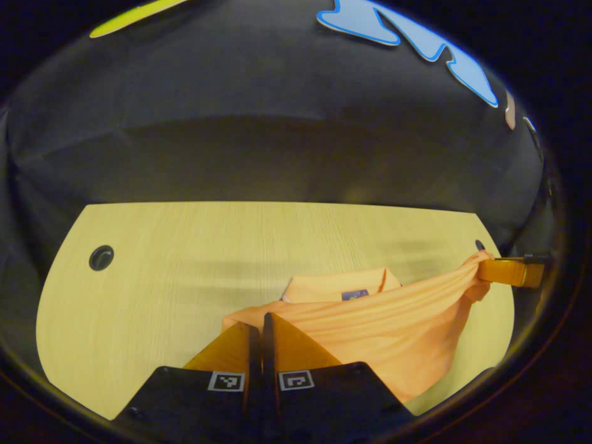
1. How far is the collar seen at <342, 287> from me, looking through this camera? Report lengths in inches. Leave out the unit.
10.7
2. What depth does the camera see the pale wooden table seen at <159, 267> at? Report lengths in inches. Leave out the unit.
9.9
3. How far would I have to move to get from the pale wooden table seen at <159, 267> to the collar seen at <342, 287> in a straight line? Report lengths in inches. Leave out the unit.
11.0
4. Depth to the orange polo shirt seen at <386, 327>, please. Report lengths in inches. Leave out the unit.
6.2
